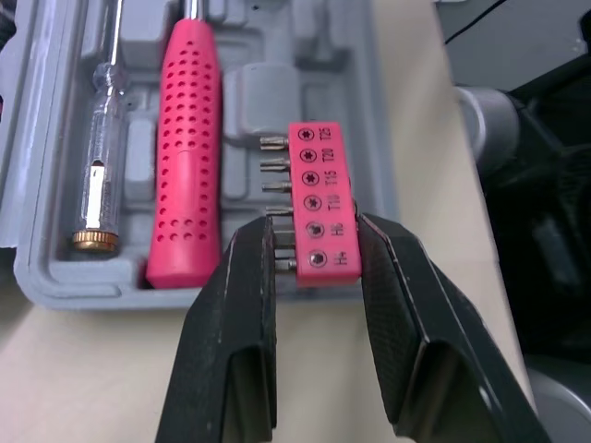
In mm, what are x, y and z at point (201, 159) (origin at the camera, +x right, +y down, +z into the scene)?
(-31, -20, 118)

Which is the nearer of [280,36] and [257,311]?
[257,311]

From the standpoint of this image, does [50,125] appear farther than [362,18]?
No

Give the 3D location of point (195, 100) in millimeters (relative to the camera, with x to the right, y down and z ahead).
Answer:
(-34, -41, 124)

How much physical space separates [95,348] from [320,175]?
0.093 meters

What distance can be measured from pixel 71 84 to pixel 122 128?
0.024 metres

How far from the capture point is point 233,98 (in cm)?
13.5

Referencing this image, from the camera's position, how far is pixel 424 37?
164 millimetres

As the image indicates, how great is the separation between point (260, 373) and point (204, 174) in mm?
74

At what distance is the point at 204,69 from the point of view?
12.9cm

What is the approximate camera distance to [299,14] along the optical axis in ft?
0.491

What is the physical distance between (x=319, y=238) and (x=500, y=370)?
4.9 centimetres

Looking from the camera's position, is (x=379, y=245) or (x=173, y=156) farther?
(x=173, y=156)

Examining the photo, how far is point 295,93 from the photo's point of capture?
134mm

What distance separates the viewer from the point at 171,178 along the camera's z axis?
0.375ft

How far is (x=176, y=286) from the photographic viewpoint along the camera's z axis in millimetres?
106

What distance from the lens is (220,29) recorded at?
0.471ft

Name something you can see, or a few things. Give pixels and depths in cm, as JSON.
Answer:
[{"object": "pink bit holder", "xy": [319, 199], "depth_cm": 9.7}, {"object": "pink-handled hammer", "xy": [189, 156], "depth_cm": 11.7}]
